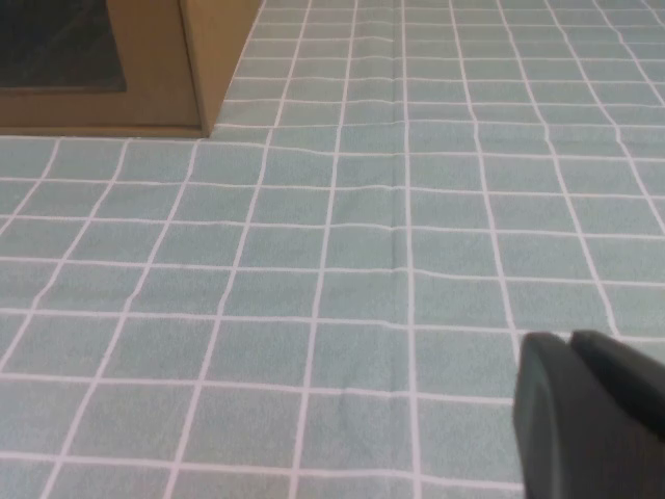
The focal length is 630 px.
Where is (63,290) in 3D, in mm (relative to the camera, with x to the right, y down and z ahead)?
(-137, 18, 332)

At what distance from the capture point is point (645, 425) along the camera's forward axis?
82 mm

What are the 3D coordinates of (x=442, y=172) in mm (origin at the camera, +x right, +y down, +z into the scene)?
(76, -55, 406)

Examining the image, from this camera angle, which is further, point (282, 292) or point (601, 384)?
point (282, 292)

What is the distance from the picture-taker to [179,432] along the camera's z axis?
0.26m

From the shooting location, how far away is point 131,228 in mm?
371

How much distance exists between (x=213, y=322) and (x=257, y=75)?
0.918ft

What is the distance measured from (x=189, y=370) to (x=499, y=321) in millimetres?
149

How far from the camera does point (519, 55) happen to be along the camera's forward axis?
1.744 feet

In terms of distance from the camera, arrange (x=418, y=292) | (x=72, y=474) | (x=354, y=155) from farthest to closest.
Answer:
(x=354, y=155), (x=418, y=292), (x=72, y=474)

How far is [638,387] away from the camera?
91 mm

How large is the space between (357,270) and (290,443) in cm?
10.9

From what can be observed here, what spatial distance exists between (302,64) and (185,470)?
1.241ft

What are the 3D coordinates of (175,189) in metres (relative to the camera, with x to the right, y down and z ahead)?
(-0.095, -0.043, 0.400)

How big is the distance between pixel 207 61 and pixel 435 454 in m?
0.31

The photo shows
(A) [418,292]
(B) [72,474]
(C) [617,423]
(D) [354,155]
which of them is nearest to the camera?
(C) [617,423]

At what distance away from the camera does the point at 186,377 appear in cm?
28.6

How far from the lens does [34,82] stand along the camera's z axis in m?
0.43

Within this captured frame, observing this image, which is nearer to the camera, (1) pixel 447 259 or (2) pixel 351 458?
(2) pixel 351 458

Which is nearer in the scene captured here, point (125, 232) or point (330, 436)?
point (330, 436)

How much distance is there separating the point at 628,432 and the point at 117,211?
0.35m

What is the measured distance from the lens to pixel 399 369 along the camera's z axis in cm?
28.5

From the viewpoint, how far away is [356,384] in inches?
11.01
